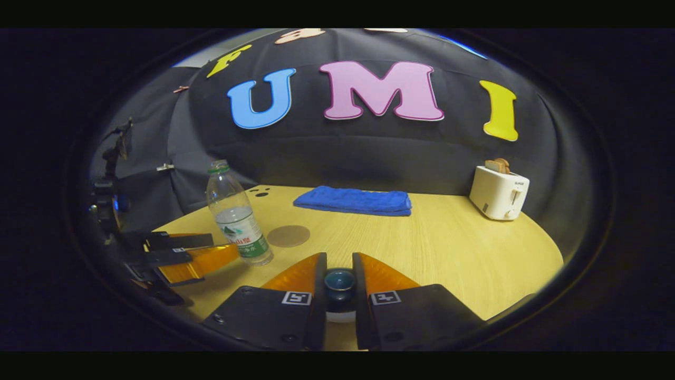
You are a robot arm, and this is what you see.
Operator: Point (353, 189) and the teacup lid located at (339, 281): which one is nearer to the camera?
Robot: teacup lid located at (339, 281)
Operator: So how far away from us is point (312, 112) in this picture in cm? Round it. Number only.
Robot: 52
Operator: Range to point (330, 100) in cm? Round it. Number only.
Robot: 49
